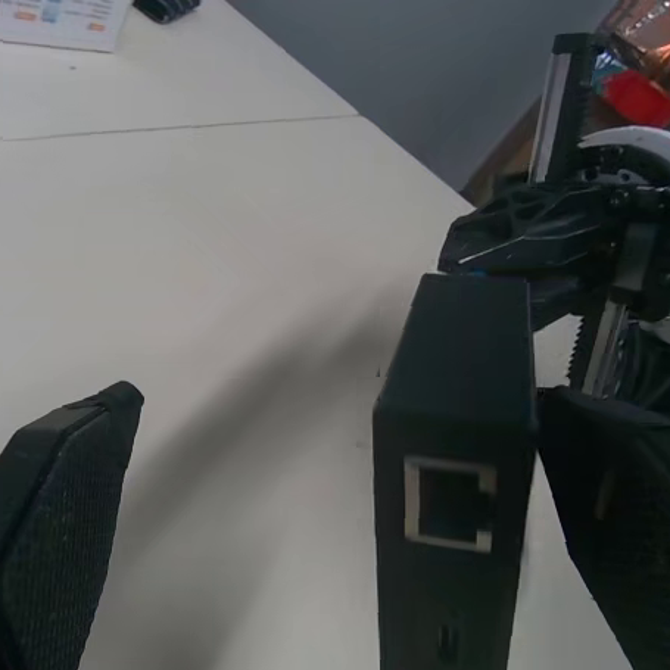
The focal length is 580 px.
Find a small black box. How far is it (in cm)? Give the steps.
Position in the image: (454, 413)
Edges: (374, 490), (529, 490)
Size in pixels = 529 - 374 = 155 px
Actual size ≈ 2.0 cm
Depth = focal length · actual size / size in pixels = 580 · 2.0 / 155 = 7.5 cm
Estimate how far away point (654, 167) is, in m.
0.182
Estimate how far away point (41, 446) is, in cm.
7.2
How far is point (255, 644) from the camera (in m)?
0.175
